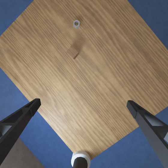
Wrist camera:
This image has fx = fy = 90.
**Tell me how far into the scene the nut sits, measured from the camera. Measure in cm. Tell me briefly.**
39.3 centimeters.

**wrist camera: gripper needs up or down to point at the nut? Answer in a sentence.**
I'd say up.

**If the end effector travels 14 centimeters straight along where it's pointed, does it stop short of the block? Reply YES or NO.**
YES.

